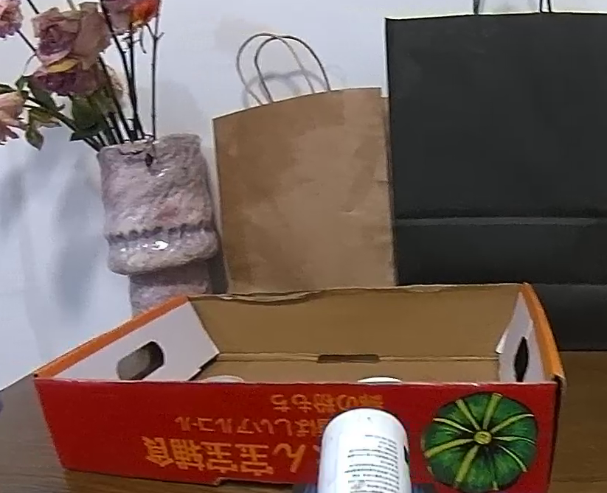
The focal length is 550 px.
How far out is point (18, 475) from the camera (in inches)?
13.40

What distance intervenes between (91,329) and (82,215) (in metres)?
0.174

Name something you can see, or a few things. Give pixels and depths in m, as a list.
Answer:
- red cardboard box (245,415): 0.285 m

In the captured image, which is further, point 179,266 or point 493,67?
point 179,266

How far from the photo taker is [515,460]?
0.798 feet

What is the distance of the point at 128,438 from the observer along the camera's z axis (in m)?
0.315

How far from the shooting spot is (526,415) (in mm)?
238

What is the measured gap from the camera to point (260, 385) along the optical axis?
278 mm

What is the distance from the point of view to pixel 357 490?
0.118m

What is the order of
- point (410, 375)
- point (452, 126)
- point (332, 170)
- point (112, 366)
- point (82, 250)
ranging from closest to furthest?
point (112, 366) → point (410, 375) → point (452, 126) → point (332, 170) → point (82, 250)

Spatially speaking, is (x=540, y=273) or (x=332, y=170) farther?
(x=332, y=170)

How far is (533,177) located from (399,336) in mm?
192

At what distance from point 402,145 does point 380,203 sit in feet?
0.251

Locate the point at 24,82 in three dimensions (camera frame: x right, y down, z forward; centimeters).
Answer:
(-34.8, -22.2, 60.6)

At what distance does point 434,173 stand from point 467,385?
0.947 ft

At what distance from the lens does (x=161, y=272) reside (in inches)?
23.77

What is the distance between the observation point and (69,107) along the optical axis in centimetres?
64.5

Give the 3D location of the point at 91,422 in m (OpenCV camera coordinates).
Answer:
(-0.140, 0.107, 0.323)
